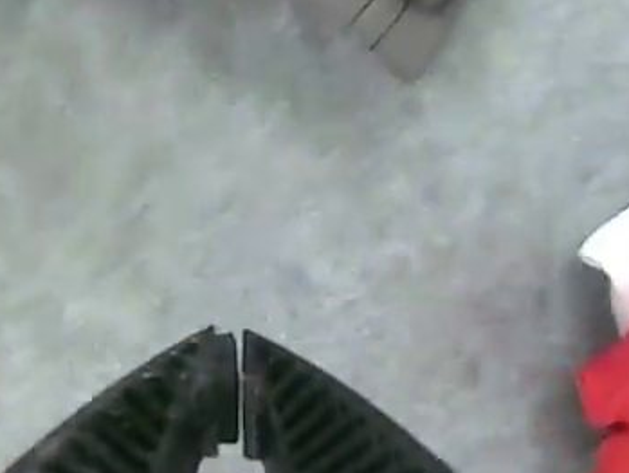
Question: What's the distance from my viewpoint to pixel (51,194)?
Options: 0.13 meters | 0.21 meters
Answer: 0.21 meters

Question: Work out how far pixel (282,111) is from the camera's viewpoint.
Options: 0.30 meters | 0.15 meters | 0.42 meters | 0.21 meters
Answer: 0.21 meters

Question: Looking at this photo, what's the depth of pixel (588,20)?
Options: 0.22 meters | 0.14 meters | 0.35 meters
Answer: 0.22 meters

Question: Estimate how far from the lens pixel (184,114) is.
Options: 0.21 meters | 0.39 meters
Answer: 0.21 meters

